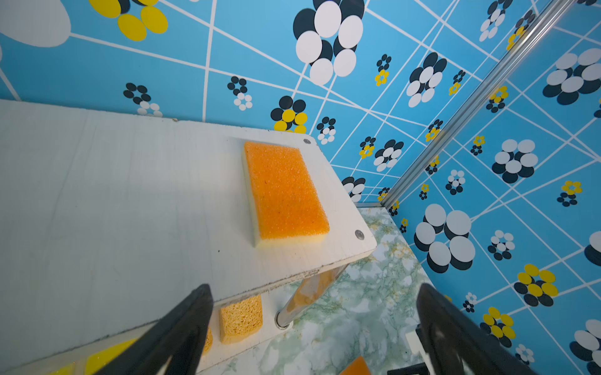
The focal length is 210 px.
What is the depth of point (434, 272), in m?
0.78
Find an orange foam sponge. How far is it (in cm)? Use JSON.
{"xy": [286, 210], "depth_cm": 19.7}
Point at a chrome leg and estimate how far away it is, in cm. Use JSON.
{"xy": [314, 285], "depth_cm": 31.5}
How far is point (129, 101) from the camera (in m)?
0.38
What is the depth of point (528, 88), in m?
0.60
